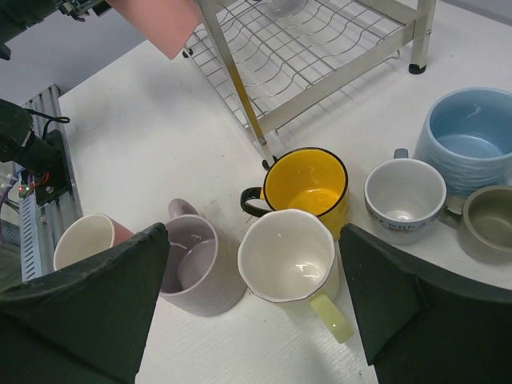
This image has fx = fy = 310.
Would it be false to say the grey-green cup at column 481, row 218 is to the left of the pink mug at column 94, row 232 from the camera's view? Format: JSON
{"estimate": "yes"}

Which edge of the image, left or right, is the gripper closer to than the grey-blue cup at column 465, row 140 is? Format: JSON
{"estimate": "left"}

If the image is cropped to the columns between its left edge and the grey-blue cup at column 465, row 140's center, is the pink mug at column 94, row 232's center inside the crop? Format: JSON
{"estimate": "yes"}

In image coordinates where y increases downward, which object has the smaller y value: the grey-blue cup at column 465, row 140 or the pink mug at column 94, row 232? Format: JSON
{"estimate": "the grey-blue cup"}

